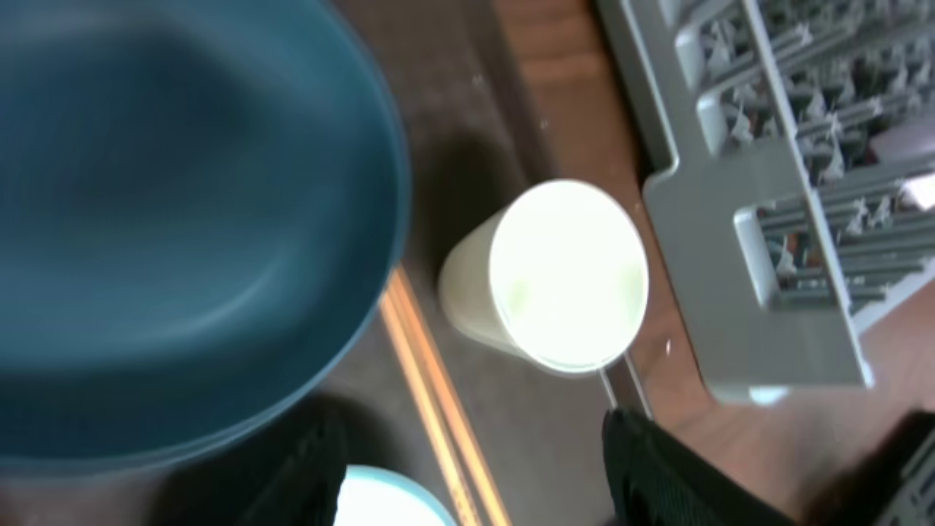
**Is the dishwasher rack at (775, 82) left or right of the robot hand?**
right

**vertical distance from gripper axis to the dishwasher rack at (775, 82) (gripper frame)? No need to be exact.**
up 50 millimeters

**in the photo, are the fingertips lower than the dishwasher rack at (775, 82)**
yes

